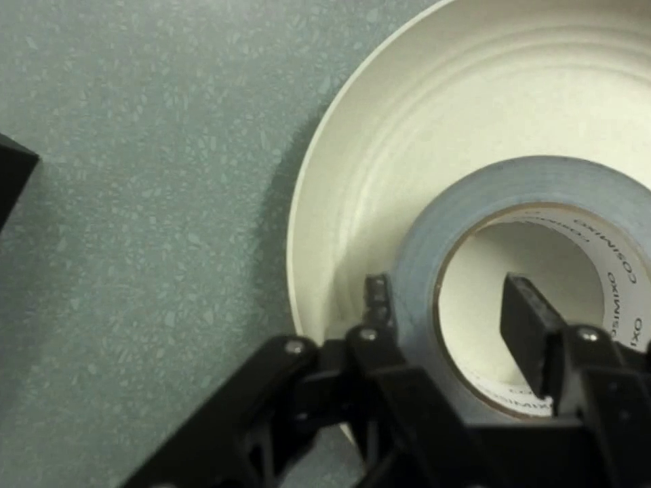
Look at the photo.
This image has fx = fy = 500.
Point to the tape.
(542, 180)

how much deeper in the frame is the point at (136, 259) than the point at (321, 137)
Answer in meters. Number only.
0.053

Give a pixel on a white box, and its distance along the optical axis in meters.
Not in frame

